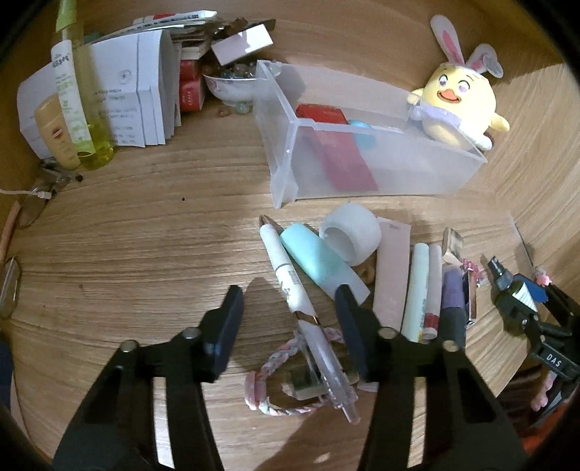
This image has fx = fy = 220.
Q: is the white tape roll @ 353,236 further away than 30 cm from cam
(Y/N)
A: N
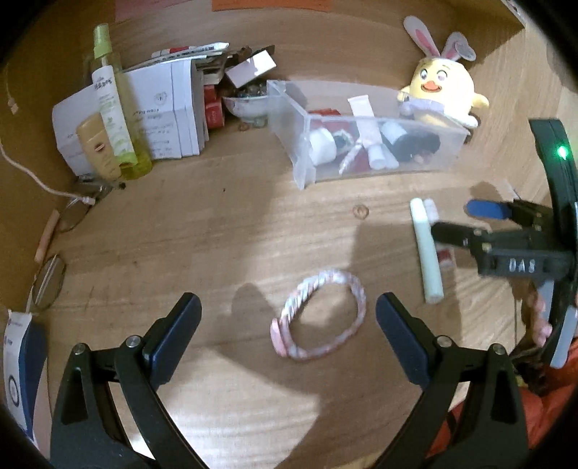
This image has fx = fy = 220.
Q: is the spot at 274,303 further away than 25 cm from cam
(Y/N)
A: N
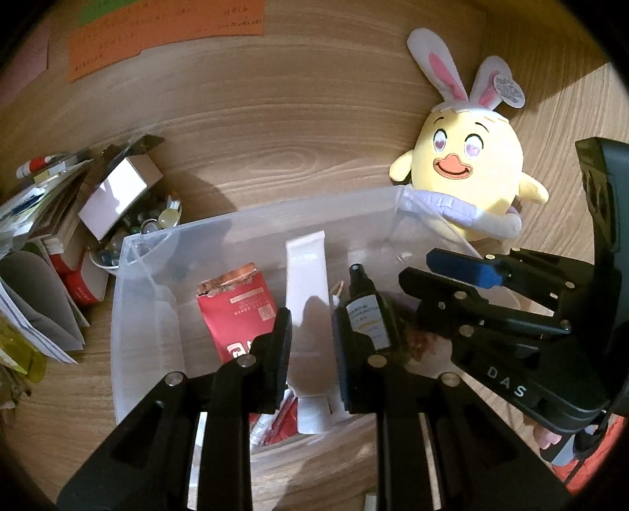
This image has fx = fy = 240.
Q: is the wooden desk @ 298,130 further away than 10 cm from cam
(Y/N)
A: Y
